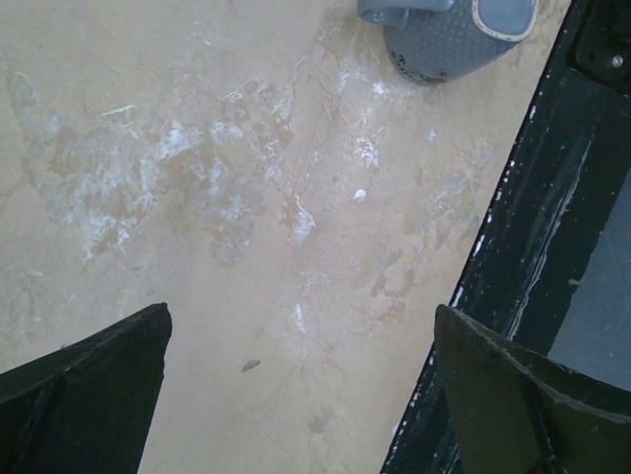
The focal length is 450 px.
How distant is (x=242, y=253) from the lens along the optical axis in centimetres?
31.5

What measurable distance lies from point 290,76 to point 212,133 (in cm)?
6.4

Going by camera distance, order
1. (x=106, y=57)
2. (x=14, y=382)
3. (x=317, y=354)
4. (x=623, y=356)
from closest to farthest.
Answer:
(x=14, y=382)
(x=106, y=57)
(x=317, y=354)
(x=623, y=356)

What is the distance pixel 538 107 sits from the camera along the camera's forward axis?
0.35 meters

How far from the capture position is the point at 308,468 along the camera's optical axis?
361mm

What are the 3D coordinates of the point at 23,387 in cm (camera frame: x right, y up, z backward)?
(-5.3, -2.7, -8.2)

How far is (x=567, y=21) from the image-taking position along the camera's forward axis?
13.55 inches

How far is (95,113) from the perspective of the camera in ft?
0.91

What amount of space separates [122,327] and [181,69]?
0.694ft

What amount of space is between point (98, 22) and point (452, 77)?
0.22m

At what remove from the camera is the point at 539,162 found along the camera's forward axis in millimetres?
359

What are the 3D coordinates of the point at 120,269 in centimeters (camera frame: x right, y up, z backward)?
(-12.8, -2.2, -29.7)

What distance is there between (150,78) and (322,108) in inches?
4.41

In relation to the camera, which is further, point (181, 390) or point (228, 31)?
point (181, 390)

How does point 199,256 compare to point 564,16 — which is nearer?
point 199,256

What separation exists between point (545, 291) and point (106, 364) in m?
0.37

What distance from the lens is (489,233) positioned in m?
0.36

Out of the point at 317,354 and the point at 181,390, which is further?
the point at 317,354

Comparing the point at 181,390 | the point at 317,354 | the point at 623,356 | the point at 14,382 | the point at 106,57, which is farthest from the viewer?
the point at 623,356

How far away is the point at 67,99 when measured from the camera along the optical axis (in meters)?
0.27

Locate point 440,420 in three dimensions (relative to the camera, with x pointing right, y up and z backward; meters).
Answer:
(0.108, -0.158, -0.382)

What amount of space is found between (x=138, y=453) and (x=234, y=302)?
0.20m

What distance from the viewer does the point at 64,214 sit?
0.28 m
